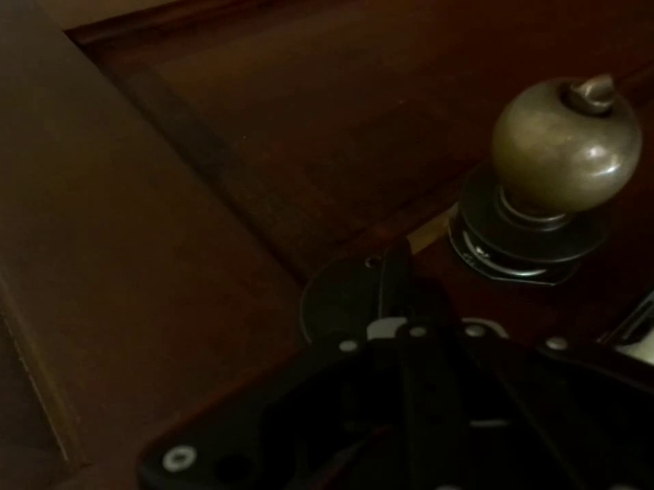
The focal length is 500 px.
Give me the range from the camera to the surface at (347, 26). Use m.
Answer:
0.411 m
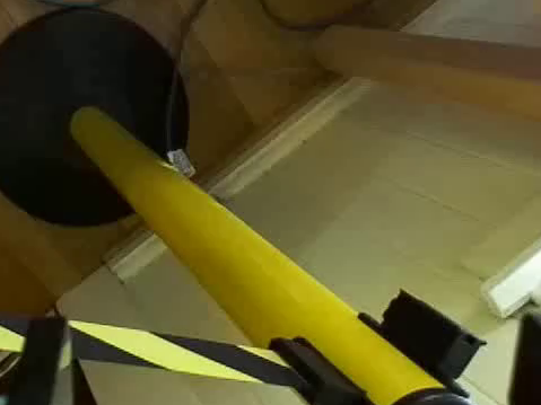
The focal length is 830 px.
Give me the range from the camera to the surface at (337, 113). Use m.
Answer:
1.437 m
